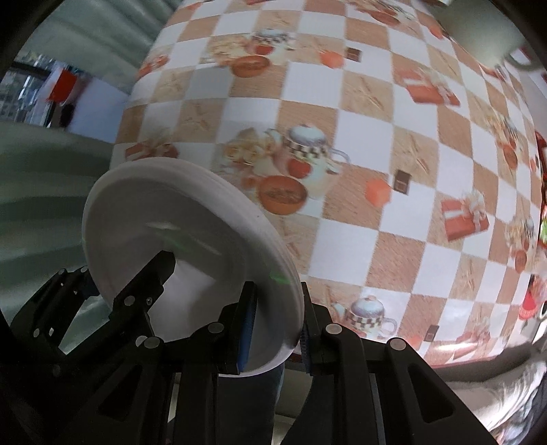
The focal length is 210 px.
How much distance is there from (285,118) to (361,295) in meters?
0.217

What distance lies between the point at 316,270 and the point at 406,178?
146 mm

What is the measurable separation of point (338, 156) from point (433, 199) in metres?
0.125

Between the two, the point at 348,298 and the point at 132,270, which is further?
the point at 348,298

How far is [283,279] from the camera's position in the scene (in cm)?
9.7

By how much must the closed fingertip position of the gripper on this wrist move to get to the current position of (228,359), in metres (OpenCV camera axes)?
(-0.017, 0.008, -0.065)

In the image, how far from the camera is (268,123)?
0.215m

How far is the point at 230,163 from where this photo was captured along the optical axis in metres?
0.225

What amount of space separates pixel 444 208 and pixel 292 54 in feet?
0.883

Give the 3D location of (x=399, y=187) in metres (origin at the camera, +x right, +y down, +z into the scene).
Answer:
(0.138, -0.050, 0.200)

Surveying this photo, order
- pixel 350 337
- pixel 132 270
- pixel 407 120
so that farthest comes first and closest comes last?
pixel 407 120, pixel 132 270, pixel 350 337

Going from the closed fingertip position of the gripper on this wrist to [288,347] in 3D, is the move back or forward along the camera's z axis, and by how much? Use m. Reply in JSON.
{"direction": "back", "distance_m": 0.023}

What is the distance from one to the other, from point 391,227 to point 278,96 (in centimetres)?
19.6

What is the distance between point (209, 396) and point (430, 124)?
0.309m

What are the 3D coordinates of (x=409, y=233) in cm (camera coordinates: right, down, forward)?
(15.2, 0.1, 20.3)

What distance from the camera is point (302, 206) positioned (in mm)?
219

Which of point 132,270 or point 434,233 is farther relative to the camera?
point 434,233

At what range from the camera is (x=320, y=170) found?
8.36 inches

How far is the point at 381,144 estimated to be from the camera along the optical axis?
19.8cm

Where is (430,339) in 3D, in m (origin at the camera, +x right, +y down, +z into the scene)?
(0.220, 0.149, 0.209)

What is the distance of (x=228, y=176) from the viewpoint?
22.6 centimetres

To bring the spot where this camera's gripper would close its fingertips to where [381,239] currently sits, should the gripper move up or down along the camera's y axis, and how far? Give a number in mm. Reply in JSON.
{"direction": "up", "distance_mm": 30}

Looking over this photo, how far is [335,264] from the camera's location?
0.220 meters

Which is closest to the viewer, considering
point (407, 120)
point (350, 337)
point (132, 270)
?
point (350, 337)

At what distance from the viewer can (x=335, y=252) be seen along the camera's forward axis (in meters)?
0.219

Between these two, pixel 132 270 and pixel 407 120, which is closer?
pixel 132 270

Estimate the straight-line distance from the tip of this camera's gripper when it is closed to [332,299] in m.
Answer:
0.119
